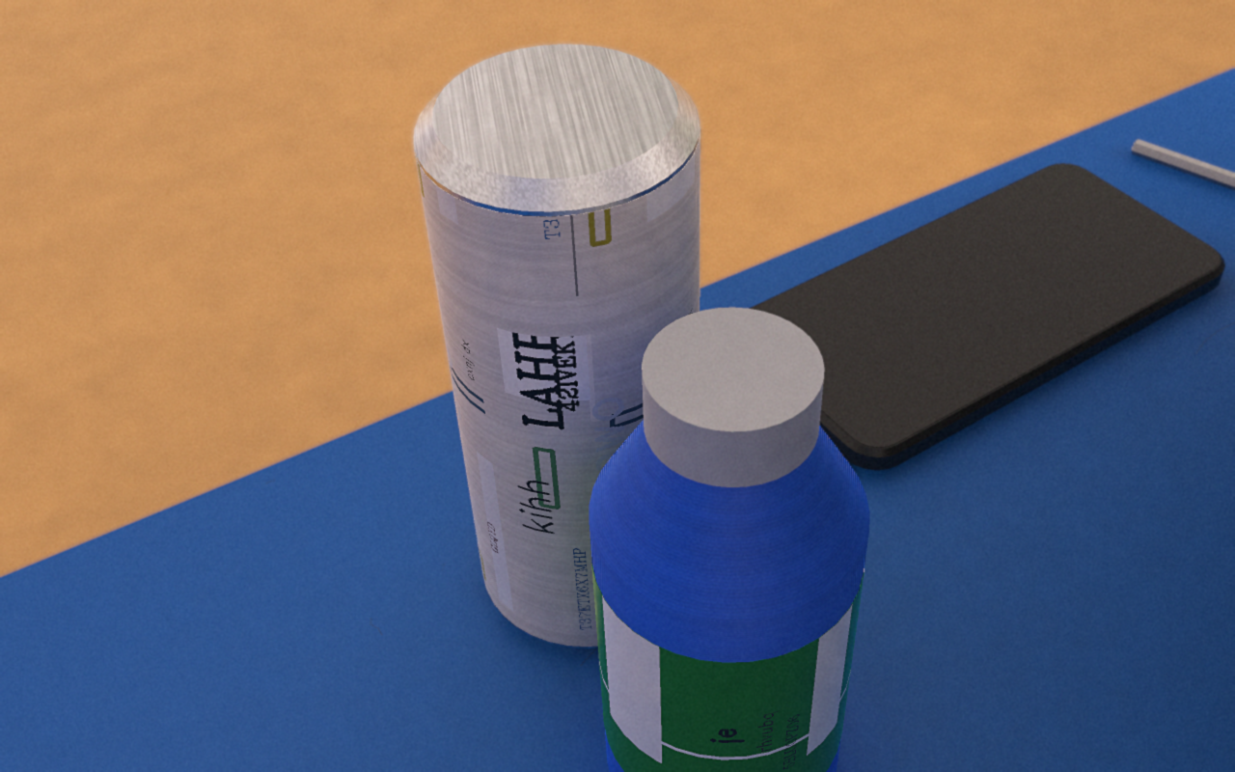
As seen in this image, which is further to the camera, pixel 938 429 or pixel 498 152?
pixel 938 429

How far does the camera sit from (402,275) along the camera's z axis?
1.432 metres

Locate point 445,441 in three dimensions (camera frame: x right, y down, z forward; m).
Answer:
(-0.047, 0.015, 0.381)

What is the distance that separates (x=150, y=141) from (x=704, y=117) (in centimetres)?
65.1

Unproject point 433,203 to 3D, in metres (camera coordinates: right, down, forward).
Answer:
(-0.033, -0.033, 0.251)

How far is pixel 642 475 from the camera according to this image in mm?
238

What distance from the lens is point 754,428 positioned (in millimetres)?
218

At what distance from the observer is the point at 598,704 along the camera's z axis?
318 millimetres

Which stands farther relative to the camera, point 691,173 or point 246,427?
point 246,427

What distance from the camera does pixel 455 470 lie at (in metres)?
0.373

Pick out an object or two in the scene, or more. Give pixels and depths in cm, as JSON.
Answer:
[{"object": "bottle", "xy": [727, 557], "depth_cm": 23.2}, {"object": "can", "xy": [555, 294], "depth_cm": 25.0}]

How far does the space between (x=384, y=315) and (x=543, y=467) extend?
44.48 inches

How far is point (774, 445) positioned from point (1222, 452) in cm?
19.9

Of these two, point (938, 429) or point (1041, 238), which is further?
point (1041, 238)

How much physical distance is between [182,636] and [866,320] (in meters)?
0.203

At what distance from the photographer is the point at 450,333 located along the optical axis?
0.902ft

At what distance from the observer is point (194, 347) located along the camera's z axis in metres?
1.362

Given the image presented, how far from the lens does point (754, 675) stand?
0.246m
